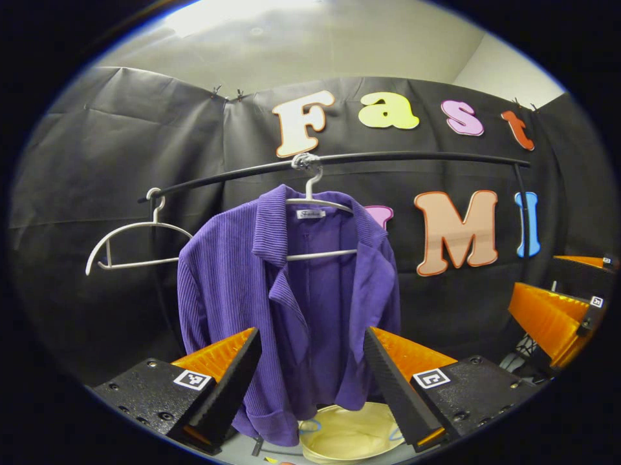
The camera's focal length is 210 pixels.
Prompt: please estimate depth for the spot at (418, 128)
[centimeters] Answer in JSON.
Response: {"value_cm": 58}

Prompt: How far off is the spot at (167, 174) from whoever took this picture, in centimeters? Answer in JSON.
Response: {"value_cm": 53}

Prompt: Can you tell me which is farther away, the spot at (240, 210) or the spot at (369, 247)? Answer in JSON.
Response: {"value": "spot at (369, 247)"}

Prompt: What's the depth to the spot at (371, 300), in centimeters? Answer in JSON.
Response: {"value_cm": 30}

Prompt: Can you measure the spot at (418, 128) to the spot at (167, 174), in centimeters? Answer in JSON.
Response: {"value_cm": 88}

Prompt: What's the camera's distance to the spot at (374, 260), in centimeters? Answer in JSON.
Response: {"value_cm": 31}

